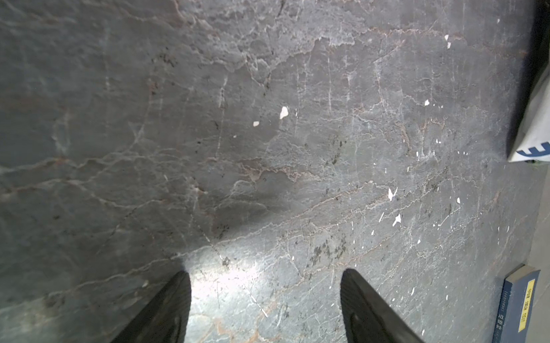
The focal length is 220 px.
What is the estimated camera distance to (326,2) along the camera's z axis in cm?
11.1

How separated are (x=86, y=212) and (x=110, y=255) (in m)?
0.017

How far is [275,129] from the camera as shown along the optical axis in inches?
4.15

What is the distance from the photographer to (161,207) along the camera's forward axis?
0.084 m

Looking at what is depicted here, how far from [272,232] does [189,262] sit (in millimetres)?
40

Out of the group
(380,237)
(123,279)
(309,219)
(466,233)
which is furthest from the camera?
(466,233)

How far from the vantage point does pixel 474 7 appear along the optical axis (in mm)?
195

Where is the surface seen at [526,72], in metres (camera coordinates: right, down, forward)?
(0.319, -0.118, 0.293)

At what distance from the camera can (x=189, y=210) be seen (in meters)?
0.089

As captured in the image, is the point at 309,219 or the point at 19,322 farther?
the point at 309,219

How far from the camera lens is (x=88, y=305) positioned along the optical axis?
0.076m

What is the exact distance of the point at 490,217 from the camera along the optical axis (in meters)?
0.292

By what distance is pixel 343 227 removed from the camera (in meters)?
0.142

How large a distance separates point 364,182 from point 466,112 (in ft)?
0.489

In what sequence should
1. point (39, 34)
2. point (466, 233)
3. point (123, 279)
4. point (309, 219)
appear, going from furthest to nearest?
point (466, 233), point (309, 219), point (123, 279), point (39, 34)

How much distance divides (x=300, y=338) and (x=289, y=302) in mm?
27

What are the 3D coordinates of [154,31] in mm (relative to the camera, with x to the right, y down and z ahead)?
(-42, -46, 74)

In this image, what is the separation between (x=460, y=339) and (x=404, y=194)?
0.827 feet

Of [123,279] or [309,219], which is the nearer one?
[123,279]

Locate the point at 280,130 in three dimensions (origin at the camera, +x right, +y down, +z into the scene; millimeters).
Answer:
(3, -18, 107)

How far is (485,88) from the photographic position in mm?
230

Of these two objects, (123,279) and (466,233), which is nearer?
(123,279)

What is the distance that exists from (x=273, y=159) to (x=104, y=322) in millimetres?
87
